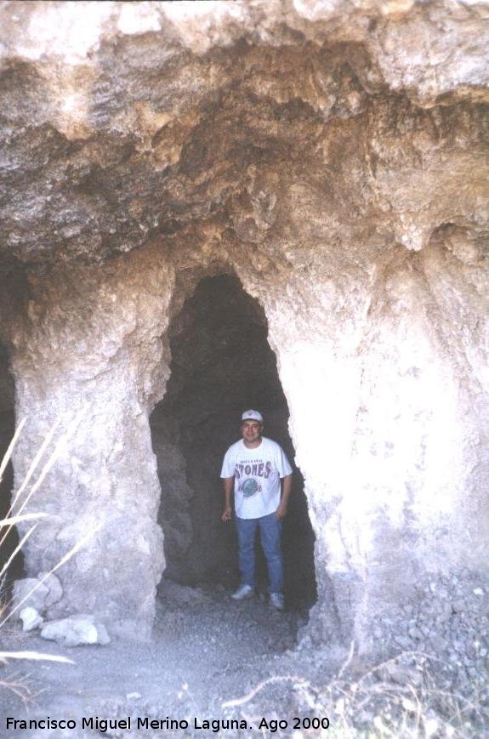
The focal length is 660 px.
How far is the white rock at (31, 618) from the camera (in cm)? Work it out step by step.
Edges: (28, 606), (28, 632)
Actual size ~ 12.2 cm
Size in pixels = 632 - 606 = 26 px
Depth = focal length * actual size / size in pixels = 660 * 12.2 / 26 = 309.7 cm
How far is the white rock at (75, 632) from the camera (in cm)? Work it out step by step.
Edges: (40, 633), (106, 629)
Actual size ~ 31.2 cm
Size in pixels = sqrt((106 - 40)**2 + (633 - 629)**2) = 66 px
Depth = focal length * actual size / size in pixels = 660 * 31.2 / 66 = 312.0 cm
